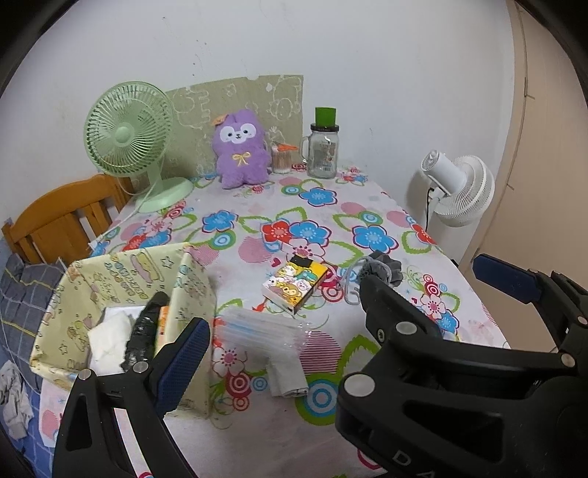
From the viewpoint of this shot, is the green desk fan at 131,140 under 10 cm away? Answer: nope
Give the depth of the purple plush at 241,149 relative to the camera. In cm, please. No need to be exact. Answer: 49 cm
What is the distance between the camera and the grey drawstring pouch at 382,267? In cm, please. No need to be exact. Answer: 27 cm
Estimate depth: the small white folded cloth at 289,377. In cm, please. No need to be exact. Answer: 19 cm
